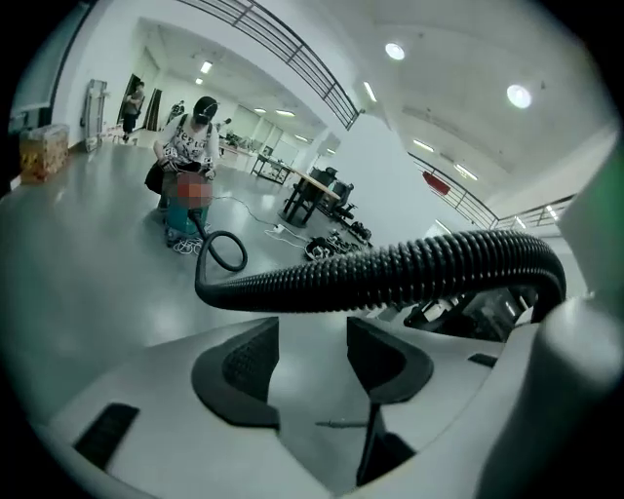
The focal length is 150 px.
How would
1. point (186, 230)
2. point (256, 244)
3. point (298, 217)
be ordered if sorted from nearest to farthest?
point (186, 230) < point (256, 244) < point (298, 217)

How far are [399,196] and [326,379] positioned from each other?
14.840ft

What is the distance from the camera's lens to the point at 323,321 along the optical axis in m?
1.14

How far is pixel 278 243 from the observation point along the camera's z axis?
1.71 meters

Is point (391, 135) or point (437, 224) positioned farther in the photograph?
point (437, 224)

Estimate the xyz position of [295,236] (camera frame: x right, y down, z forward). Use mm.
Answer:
(-228, -155, 2104)

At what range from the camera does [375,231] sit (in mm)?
4198

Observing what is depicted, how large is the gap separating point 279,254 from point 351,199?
3.79m

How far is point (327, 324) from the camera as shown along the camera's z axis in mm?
1132

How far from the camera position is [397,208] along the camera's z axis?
382.6 cm

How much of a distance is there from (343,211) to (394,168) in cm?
209.7

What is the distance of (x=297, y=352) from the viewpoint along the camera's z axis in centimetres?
81.0

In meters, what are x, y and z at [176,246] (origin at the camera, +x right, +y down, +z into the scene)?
(-1.006, -0.007, 0.873)

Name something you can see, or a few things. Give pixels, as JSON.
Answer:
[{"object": "hose", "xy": [390, 274]}]

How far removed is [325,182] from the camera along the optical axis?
3.11 meters

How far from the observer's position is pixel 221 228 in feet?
4.38

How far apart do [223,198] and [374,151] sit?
4.58m

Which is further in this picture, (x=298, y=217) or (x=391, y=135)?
(x=391, y=135)
